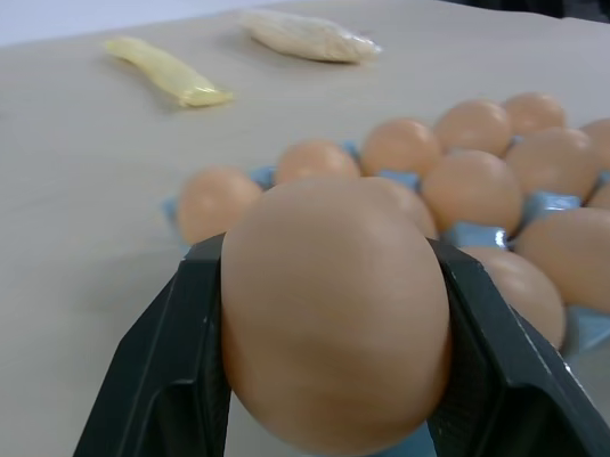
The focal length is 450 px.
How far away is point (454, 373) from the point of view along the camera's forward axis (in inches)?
2.75

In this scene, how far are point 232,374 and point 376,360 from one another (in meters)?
0.023

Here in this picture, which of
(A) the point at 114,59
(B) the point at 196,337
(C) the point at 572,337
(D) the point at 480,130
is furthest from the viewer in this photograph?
(A) the point at 114,59

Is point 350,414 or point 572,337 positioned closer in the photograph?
point 350,414

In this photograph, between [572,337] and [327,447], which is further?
[572,337]

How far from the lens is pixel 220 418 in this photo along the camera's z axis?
2.71 inches

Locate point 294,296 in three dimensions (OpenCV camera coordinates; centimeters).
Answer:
(-0.2, 1.0, 6.7)

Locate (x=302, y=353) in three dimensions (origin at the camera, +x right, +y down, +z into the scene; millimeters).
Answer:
(0, 18, 66)

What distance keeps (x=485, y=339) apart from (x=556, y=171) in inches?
6.57

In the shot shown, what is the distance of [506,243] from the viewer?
176 millimetres

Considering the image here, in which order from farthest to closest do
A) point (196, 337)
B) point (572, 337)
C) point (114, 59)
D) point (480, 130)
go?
point (114, 59) > point (480, 130) > point (572, 337) > point (196, 337)

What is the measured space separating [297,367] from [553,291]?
0.113m

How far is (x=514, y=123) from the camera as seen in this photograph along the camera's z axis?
0.245 m

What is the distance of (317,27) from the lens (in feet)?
1.489

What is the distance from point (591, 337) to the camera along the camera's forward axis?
5.73 inches

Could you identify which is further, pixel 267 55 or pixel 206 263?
pixel 267 55

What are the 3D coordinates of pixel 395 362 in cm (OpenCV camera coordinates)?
(1.3, 1.9, 6.5)

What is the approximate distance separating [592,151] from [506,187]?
0.058 m

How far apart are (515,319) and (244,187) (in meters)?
0.127

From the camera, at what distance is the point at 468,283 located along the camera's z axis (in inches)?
2.89

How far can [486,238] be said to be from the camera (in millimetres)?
166

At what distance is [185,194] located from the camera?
0.578 ft

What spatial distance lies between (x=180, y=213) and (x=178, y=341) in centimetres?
12.1
